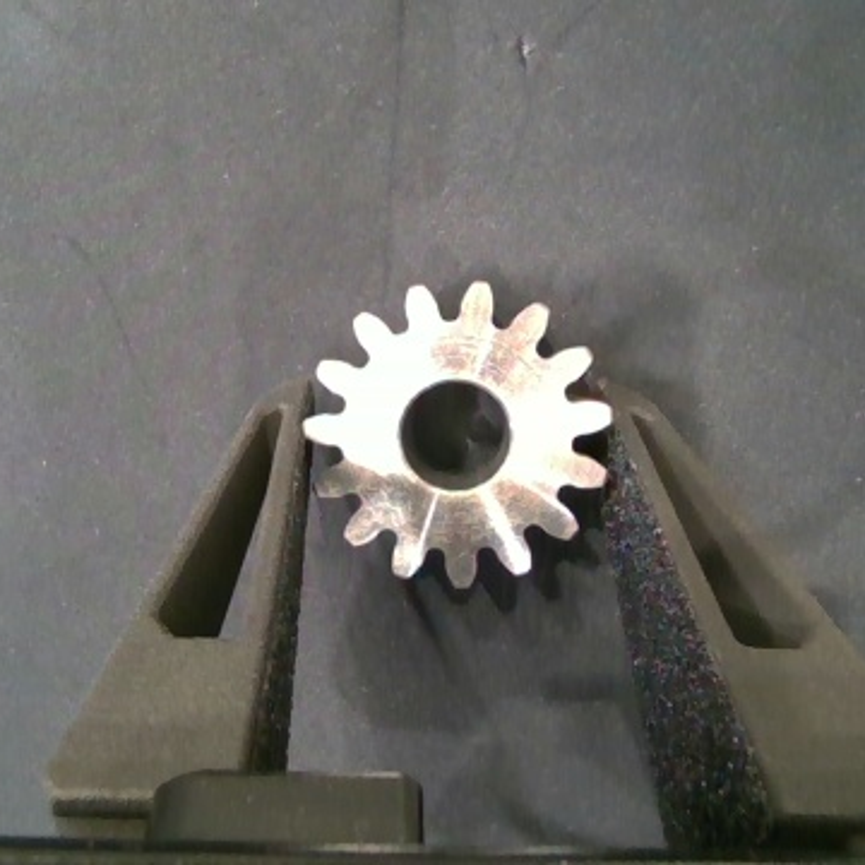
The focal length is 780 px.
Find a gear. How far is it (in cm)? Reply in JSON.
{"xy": [457, 424], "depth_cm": 12.6}
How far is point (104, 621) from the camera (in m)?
0.142
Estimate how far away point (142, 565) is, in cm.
14.0
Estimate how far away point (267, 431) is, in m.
0.111
